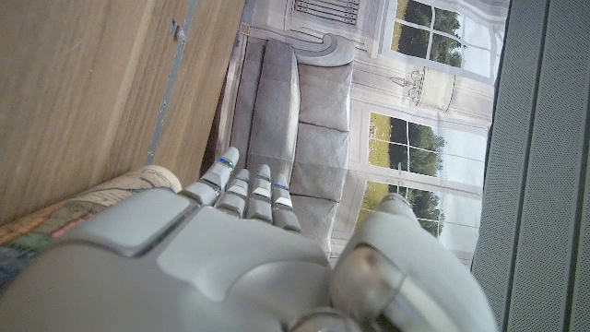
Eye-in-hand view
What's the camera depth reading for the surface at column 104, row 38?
The camera is 16.2 cm from the surface at column 104, row 38.
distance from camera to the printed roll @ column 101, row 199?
Its depth is about 13.8 cm.
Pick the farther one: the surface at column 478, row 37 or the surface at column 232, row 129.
The surface at column 478, row 37, it's more distant.
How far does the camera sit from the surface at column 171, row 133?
The surface at column 171, row 133 sits about 31.8 cm away.
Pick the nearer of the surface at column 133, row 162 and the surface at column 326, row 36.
The nearer one is the surface at column 133, row 162.
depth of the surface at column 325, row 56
It's about 60.0 cm away.
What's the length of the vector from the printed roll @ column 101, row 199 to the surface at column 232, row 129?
42.7 cm
